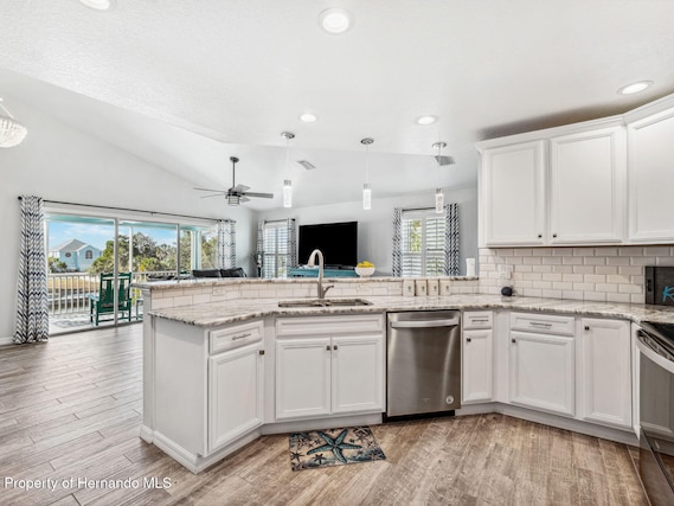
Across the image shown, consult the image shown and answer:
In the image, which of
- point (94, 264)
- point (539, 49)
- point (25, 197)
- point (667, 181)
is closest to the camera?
point (539, 49)

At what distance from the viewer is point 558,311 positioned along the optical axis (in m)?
2.34

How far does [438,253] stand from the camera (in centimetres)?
647

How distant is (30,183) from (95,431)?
4.65m

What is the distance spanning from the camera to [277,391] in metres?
2.29

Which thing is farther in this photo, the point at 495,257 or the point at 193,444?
the point at 495,257

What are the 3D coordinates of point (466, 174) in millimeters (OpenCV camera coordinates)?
(2141, -1297, 5480)

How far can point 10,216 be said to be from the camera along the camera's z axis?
4.89 m

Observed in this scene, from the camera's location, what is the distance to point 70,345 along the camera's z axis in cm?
475

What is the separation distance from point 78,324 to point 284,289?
5116 mm

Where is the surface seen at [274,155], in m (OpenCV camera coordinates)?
(-1.06, -1.64, 5.56)

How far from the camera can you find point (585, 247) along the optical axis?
8.81 ft

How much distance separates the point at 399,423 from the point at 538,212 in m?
2.02

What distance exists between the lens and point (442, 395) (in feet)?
8.27

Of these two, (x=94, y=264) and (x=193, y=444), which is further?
(x=94, y=264)

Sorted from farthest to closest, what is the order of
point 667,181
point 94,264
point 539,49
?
point 94,264
point 667,181
point 539,49

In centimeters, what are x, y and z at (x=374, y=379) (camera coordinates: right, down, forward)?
(28, 94, 244)

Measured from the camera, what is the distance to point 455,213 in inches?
241

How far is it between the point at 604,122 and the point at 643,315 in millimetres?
1428

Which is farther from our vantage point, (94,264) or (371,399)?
(94,264)

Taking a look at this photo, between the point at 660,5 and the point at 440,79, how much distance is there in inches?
40.2

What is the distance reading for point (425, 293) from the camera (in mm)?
3106

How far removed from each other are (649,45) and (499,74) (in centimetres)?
72
